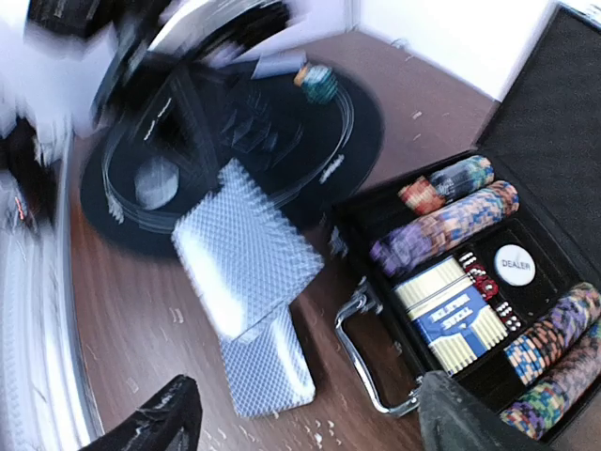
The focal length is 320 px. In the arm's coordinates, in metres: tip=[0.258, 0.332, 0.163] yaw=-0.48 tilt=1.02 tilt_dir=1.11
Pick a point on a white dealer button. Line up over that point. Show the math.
White dealer button: pixel (514, 263)
Going straight down, the gripper lands at: (316, 410)
Gap right in the image ≈ 0.207 m
Gap up in the image ≈ 0.114 m
Image right, in the arm's axes = (cos(yaw), sin(yaw)) = (cos(-0.48), sin(-0.48)) = (0.887, -0.462)
Image up, in the arm's axes = (-sin(yaw), cos(yaw)) = (0.462, 0.887)
Move = gap right × image right + gap up × image up = 0.207 × (0.887, -0.462) + 0.114 × (0.462, 0.887) = (0.236, 0.005) m
New position = tip + move = (0.258, 0.332) + (0.236, 0.005) = (0.494, 0.337) m
Distance to move = √(0.236² + 0.005²) = 0.236 m
Already lined up (within 0.02 m)? 0.236 ≥ 0.02, so no
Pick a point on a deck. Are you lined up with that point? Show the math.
Deck: pixel (267, 371)
Going straight down, the gripper lands at: (316, 410)
Gap right in the image ≈ -0.036 m
Gap up in the image ≈ 0.030 m
Image right, in the arm's axes = (cos(yaw), sin(yaw)) = (cos(-0.48), sin(-0.48)) = (0.887, -0.462)
Image up, in the arm's axes = (-sin(yaw), cos(yaw)) = (0.462, 0.887)
Move = gap right × image right + gap up × image up = -0.036 × (0.887, -0.462) + 0.030 × (0.462, 0.887) = (-0.018, 0.043) m
New position = tip + move = (0.258, 0.332) + (-0.018, 0.043) = (0.240, 0.375) m
Distance to move = √((-0.018)² + 0.043²) = 0.047 m
Lined up (within 0.02 m)? 0.047 ≥ 0.02, so no
